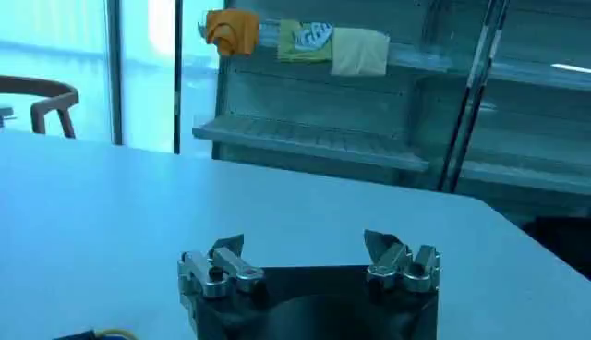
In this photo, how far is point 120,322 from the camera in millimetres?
223
